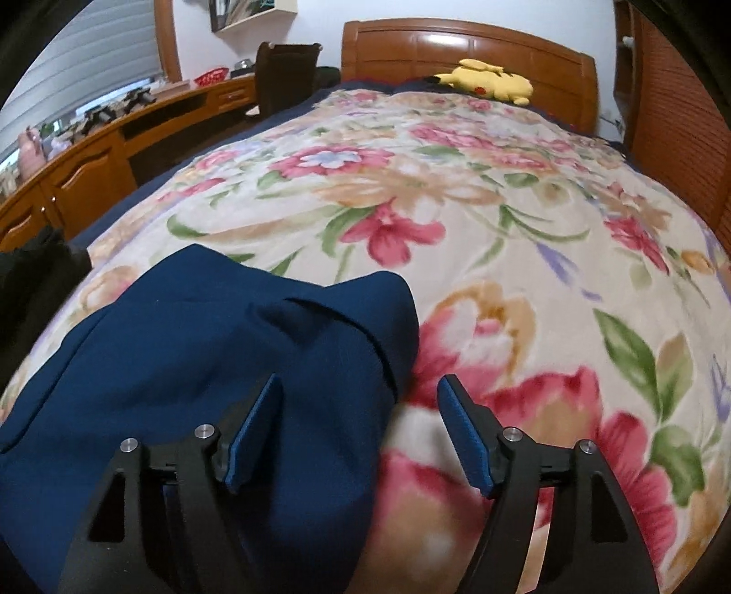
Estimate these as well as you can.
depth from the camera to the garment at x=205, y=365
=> About 129 mm.
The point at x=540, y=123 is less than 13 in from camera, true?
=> no
